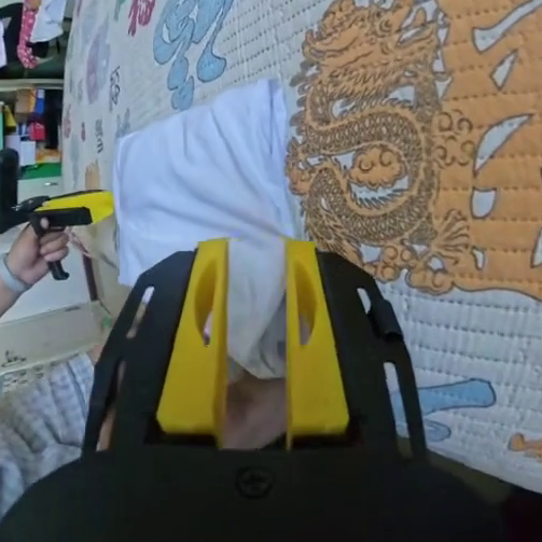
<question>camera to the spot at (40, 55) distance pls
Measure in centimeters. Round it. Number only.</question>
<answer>101</answer>
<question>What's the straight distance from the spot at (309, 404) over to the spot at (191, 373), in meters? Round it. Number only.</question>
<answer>0.03</answer>
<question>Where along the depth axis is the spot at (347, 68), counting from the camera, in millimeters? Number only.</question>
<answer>133</answer>
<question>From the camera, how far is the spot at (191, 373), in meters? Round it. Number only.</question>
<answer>0.07</answer>
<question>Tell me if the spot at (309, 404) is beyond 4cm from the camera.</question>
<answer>Yes.</answer>
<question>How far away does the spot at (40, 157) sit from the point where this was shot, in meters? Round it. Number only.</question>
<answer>2.09</answer>
